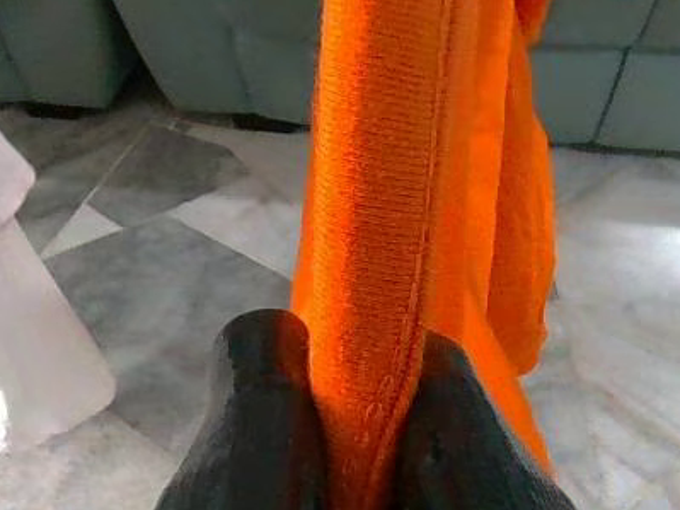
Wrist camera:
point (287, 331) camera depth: 8 cm
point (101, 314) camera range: 99 cm
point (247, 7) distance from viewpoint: 98 cm
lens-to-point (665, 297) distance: 98 cm
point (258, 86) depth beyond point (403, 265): 107 cm
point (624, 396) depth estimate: 88 cm
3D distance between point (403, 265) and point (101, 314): 99 cm
